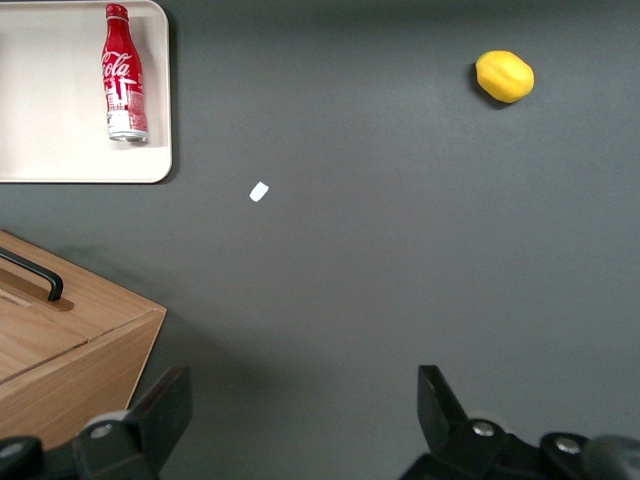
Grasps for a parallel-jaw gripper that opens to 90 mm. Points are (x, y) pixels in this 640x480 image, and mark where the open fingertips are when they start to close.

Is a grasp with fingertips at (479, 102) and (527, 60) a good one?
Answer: Yes

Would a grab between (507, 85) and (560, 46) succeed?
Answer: No

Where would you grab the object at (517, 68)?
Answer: [[484, 108], [522, 53]]

